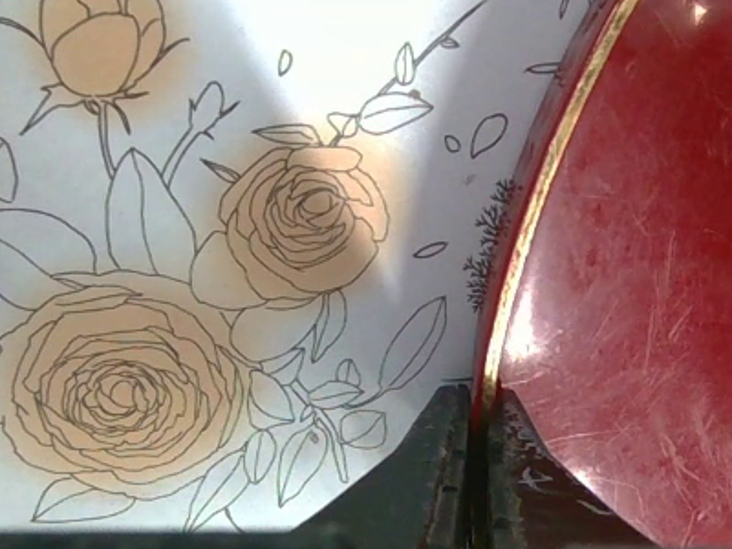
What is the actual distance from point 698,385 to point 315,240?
8.1cm

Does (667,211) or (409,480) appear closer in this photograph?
(409,480)

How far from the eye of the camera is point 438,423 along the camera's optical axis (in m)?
0.117

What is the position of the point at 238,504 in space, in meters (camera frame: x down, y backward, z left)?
(0.043, -0.149, 0.023)

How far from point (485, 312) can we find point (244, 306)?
0.040 meters

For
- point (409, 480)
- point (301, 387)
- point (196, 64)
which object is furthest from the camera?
point (301, 387)

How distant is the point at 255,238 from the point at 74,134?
0.097 ft

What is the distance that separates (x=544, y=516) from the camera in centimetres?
8.1

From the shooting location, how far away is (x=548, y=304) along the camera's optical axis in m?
0.134

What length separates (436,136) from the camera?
0.131 meters

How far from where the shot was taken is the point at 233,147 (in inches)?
4.94

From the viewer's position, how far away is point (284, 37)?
0.121 metres

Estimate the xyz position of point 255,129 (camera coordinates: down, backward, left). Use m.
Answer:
(-0.022, -0.125, 0.016)

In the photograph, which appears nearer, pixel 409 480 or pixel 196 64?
pixel 409 480

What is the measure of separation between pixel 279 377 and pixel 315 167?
0.038 m

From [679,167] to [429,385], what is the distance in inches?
2.38

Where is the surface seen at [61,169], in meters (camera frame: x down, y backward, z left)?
(-0.015, -0.122, 0.043)

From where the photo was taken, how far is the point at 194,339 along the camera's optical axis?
135mm

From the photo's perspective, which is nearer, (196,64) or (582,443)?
(196,64)

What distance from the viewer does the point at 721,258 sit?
0.141m

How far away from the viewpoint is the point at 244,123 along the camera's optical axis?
0.409 feet

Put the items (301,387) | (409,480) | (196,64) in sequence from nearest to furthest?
1. (409,480)
2. (196,64)
3. (301,387)

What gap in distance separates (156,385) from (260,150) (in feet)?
0.142
